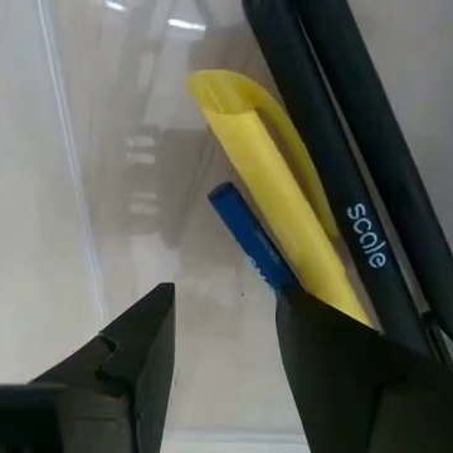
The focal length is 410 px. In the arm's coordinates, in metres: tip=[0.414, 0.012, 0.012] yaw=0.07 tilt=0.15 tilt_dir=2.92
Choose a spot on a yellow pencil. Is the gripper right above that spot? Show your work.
Yellow pencil: pixel (277, 189)
Spot straight below the gripper: (233, 274)
Offset right in the picture ≈ 0.010 m
Offset up in the picture ≈ 0.030 m
Picture right, in the arm's axes = (cos(yaw), sin(yaw)) = (cos(0.07), sin(0.07)) = (0.998, 0.070)
Picture up, in the arm's axes = (-sin(yaw), cos(yaw)) = (-0.070, 0.998)
Move = offset right * picture right + offset up * picture up = 0.010 * (0.998, 0.070) + 0.030 * (-0.070, 0.998) = (0.008, 0.031) m
Goal = tip + move = (0.414, 0.012) + (0.008, 0.031) = (0.422, 0.043) m
Length of the move = sqrt(0.008^2 + 0.031^2) = 0.032 m
Lined up (within 0.02 m)? 0.032 >= 0.02, so no
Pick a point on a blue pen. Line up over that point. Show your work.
Blue pen: pixel (248, 242)
Spot straight below the gripper: (233, 274)
Offset right in the picture ≈ 0.004 m
Offset up in the picture ≈ 0.015 m
Picture right, in the arm's axes = (cos(yaw), sin(yaw)) = (cos(0.07), sin(0.07)) = (0.998, 0.070)
Picture up, in the arm's axes = (-sin(yaw), cos(yaw)) = (-0.070, 0.998)
Move = offset right * picture right + offset up * picture up = 0.004 * (0.998, 0.070) + 0.015 * (-0.070, 0.998) = (0.003, 0.015) m
Goal = tip + move = (0.414, 0.012) + (0.003, 0.015) = (0.417, 0.027) m
Length of the move = sqrt(0.003^2 + 0.015^2) = 0.015 m
Lined up already (within 0.02 m)? 0.015 < 0.02, so yes
